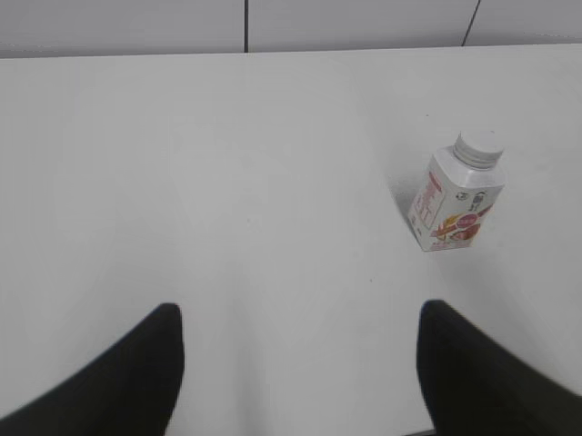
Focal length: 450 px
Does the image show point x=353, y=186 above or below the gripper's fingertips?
Above.

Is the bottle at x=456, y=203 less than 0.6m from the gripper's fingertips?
Yes.

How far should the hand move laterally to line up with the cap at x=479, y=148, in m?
Right by 0.156m.

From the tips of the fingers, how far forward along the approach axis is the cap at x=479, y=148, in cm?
27.3cm.

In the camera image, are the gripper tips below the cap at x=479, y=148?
Yes.

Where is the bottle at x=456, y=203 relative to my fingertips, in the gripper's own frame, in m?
Right by 0.146m, down by 0.074m, forward by 0.279m.

